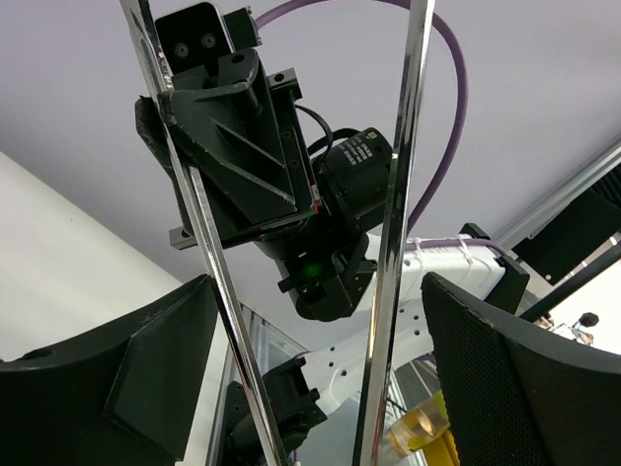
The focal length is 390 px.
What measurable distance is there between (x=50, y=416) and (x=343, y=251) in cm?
25.9

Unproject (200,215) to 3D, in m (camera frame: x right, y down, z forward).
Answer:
(-0.035, -0.006, 0.125)

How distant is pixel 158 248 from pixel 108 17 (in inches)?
15.09

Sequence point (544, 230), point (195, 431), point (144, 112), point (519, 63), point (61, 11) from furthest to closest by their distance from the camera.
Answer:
point (544, 230)
point (519, 63)
point (61, 11)
point (195, 431)
point (144, 112)

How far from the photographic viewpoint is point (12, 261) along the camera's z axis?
0.46 metres

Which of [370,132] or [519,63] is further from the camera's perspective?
[519,63]

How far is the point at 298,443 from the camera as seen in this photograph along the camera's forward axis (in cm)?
46.4

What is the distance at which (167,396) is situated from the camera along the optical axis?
0.10 meters

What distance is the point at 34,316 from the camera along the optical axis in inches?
17.12

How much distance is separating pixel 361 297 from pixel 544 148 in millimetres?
600

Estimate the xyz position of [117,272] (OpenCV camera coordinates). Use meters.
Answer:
(-0.294, 0.061, 0.589)

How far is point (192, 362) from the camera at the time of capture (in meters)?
0.12

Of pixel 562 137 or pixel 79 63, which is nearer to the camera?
pixel 79 63

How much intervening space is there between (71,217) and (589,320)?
5.18m

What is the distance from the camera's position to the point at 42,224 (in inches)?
21.34

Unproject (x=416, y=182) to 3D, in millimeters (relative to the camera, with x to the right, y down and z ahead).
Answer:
(200, -96, 727)

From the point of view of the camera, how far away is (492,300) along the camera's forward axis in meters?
0.42

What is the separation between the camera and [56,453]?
2.59 inches

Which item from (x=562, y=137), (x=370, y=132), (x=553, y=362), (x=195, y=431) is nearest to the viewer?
(x=553, y=362)

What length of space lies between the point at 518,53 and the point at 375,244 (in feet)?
1.69

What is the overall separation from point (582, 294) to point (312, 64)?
16.013 ft

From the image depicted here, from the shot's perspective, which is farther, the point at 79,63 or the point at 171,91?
the point at 79,63

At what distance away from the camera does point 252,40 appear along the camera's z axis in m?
0.24
